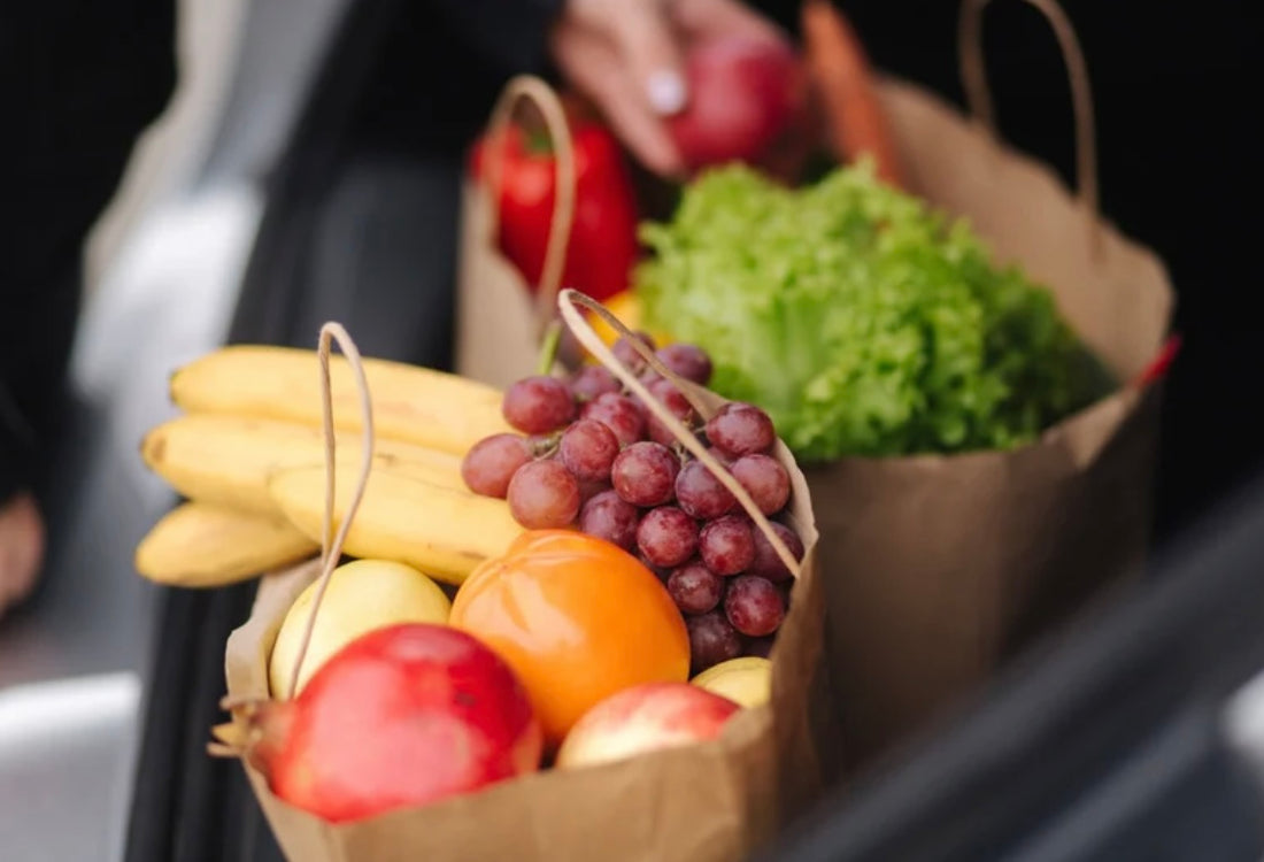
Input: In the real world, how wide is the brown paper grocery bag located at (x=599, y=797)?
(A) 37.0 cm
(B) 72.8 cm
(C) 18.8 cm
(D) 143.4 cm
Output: (C)
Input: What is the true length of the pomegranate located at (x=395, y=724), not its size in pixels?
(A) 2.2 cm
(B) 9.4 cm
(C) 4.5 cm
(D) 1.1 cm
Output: (B)
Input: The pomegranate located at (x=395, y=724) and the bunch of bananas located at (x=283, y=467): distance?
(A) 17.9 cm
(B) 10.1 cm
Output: (A)
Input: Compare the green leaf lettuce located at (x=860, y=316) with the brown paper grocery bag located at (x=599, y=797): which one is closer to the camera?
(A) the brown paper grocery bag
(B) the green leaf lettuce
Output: (A)
